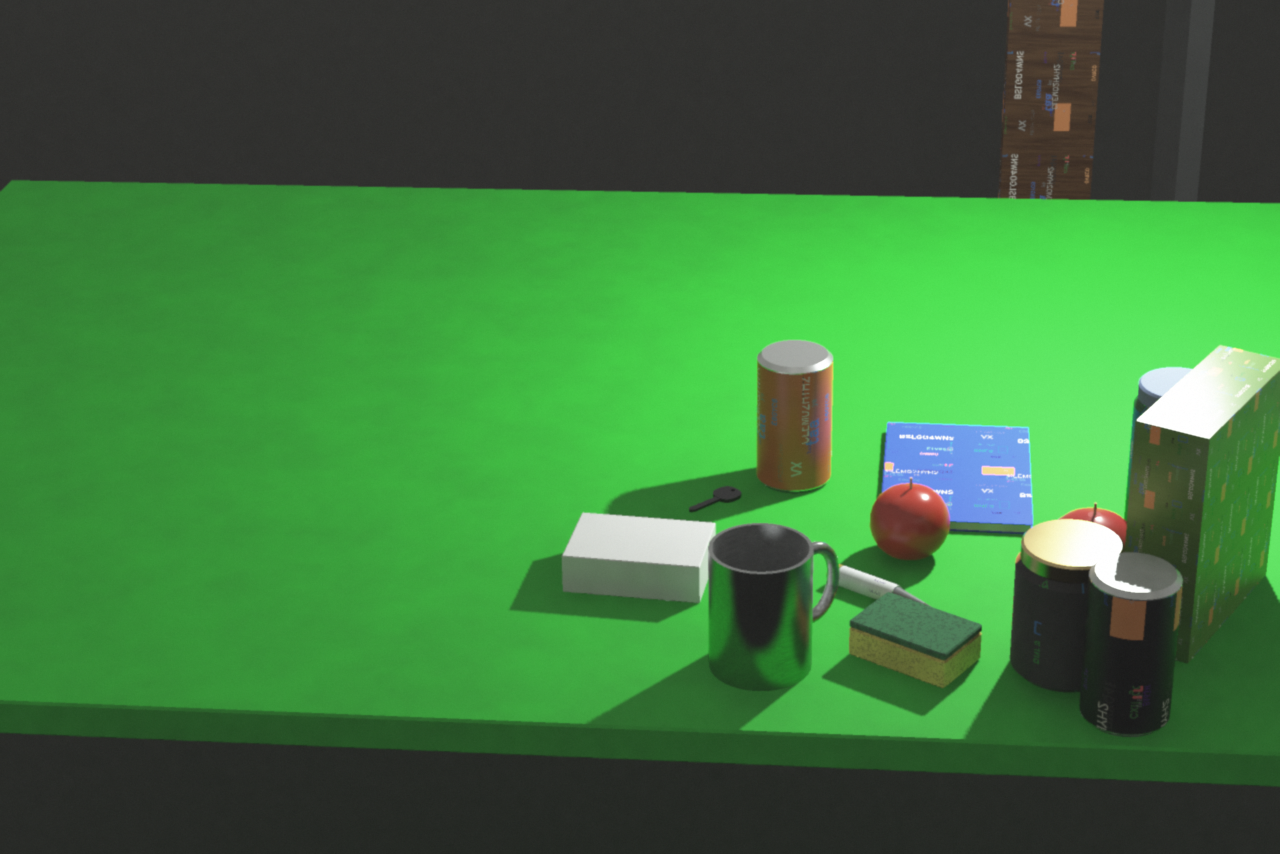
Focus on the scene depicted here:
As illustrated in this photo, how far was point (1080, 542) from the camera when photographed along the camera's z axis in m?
1.76

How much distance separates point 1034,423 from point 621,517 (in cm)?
45.0

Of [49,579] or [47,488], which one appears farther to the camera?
[47,488]

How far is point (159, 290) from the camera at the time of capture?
2.53 metres

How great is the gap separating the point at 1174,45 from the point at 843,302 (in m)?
1.73

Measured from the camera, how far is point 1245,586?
6.205ft

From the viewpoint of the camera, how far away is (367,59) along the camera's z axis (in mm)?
5782

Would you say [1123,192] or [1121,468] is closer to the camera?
[1121,468]

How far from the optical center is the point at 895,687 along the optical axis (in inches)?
70.48

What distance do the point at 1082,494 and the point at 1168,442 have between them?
1.057ft

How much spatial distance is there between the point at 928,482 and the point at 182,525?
65.1 cm

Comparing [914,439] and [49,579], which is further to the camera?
[914,439]

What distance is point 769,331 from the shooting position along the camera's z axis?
2.40 meters

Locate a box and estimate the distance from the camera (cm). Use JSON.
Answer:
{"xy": [638, 557], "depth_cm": 191.0}

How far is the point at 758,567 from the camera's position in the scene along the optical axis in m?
1.83

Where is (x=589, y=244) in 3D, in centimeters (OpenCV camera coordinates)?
(-5.6, -20.3, 262.4)

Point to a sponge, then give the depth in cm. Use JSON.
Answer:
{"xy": [915, 639], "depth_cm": 179.3}

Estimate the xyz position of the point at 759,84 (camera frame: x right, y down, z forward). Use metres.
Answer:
(0.281, -0.805, 5.547)

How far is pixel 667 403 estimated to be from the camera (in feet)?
7.38
